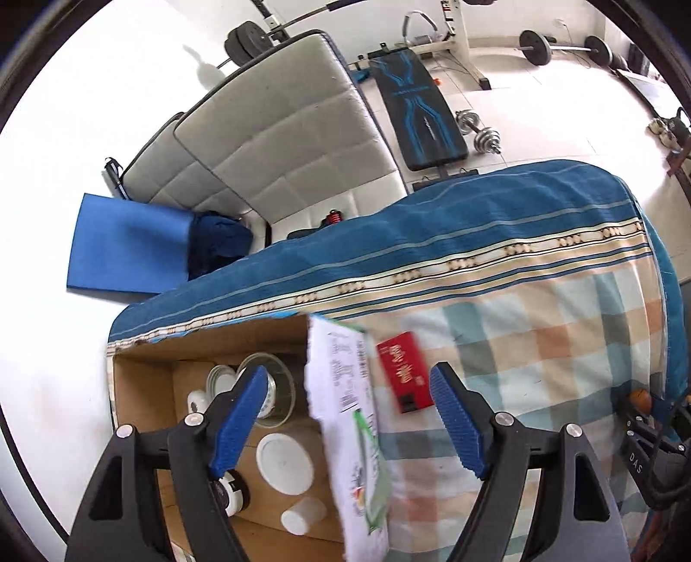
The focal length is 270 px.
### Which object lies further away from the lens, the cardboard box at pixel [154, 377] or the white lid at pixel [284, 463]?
The cardboard box.

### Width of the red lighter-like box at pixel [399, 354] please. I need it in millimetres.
34 mm.

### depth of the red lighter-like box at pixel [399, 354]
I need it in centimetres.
22.6 cm.

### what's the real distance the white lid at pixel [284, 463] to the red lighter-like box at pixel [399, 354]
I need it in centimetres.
14.8 cm.

